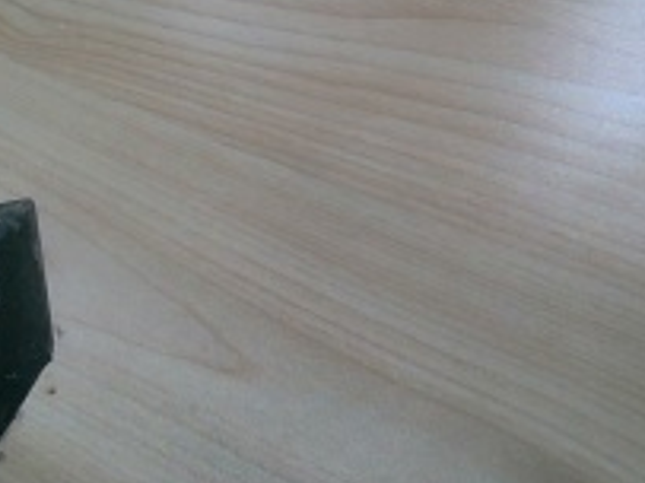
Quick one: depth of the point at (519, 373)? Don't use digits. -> Five inches.
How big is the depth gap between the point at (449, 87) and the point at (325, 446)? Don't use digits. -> Two inches.
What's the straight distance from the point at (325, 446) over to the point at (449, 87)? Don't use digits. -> Four inches.
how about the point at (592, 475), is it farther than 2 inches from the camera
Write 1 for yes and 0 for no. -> 1
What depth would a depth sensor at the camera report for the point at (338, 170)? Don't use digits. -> Six inches.
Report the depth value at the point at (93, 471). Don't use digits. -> Five inches.
